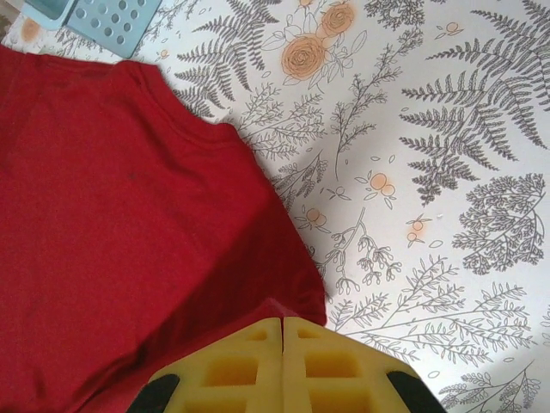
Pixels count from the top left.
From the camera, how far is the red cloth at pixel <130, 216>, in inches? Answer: 14 in
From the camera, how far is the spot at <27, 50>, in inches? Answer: 18 in
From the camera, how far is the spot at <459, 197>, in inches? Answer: 9 in
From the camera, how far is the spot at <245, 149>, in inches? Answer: 12 in
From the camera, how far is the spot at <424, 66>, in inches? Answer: 10 in
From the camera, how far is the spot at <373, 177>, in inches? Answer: 10 in
